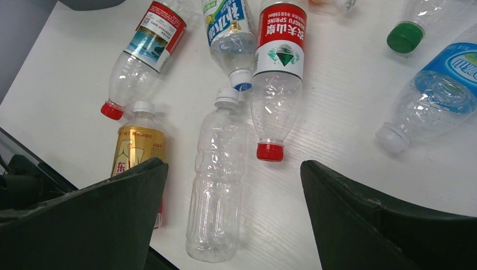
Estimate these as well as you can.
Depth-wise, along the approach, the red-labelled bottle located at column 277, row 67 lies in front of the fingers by 16 cm.
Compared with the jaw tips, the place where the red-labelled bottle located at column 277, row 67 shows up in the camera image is higher.
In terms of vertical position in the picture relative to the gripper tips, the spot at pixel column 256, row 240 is further down.
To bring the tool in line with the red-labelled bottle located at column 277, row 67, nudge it right.
